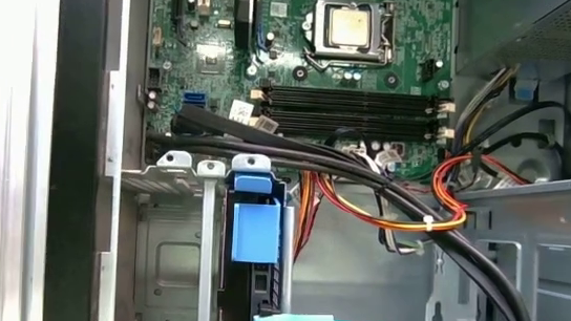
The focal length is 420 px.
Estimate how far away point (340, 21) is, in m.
0.330
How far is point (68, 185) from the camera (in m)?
0.165
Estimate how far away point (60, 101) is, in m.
0.166
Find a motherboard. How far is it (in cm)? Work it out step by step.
Location: (298, 49)
Endpoints: (149, 51), (451, 72)
Size in pixels = sqrt((451 - 149)**2 + (72 - 51)**2) = 303 px
Physical size ~ 24.6 cm
Depth = focal length * physical size / size in pixels = 420 * 24.6 / 303 = 34.1 cm
